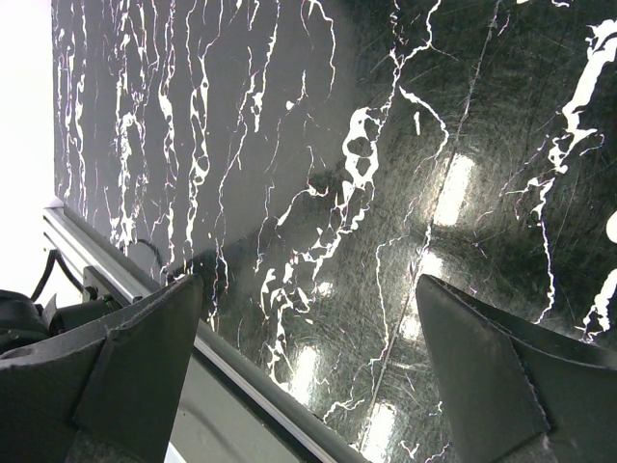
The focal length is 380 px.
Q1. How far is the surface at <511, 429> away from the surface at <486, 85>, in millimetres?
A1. 141

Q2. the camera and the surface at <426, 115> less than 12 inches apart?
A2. Yes

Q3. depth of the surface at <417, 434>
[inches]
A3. 8.1

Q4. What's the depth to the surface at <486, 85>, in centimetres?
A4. 16.5

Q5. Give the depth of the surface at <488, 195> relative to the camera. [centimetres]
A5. 16.9

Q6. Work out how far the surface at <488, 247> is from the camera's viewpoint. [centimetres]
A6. 17.2

